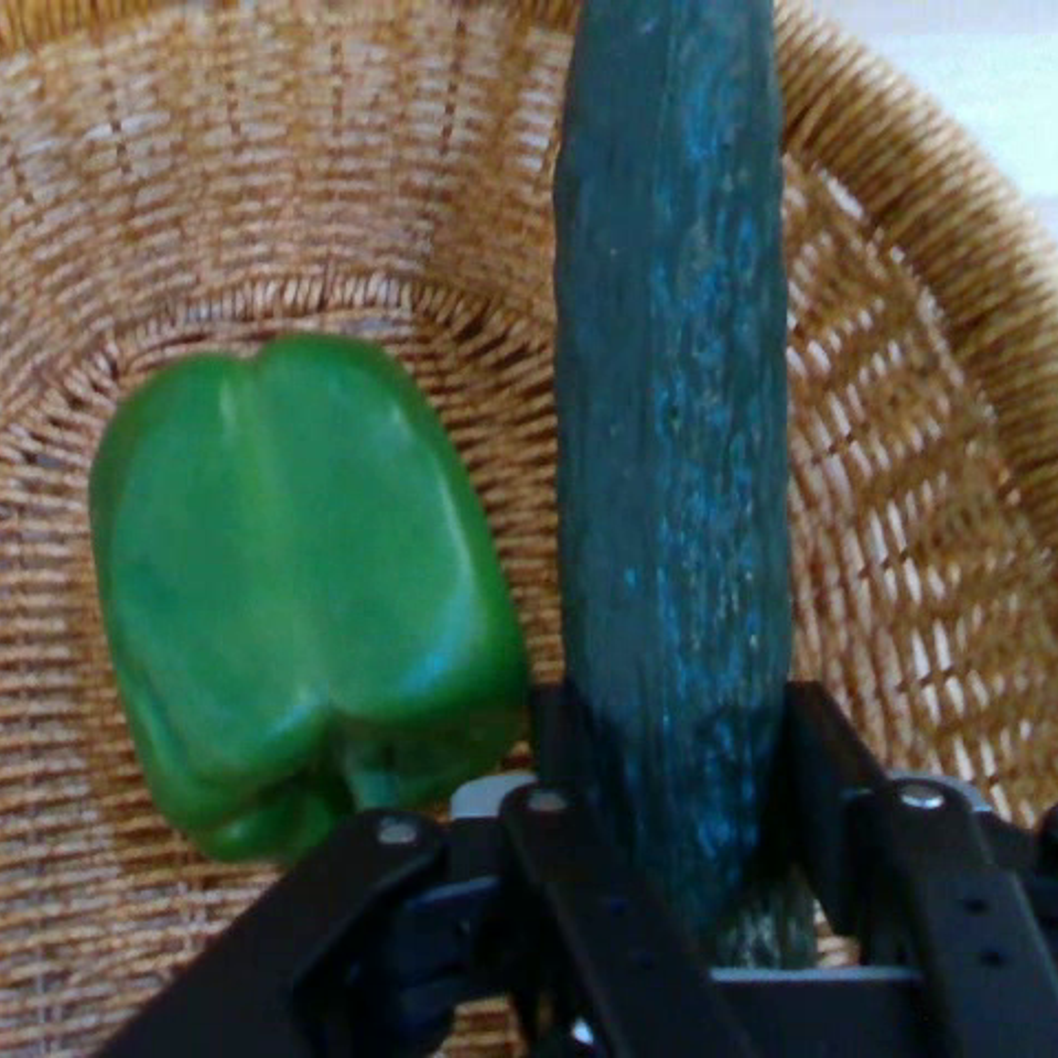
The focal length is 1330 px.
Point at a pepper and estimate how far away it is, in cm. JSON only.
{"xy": [314, 633], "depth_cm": 20.8}
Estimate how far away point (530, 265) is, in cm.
29.1
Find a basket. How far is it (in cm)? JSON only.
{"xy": [5, 203], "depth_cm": 27.3}
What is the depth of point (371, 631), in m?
0.208
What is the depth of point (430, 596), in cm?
21.1
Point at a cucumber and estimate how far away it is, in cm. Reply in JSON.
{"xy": [671, 285], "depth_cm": 16.4}
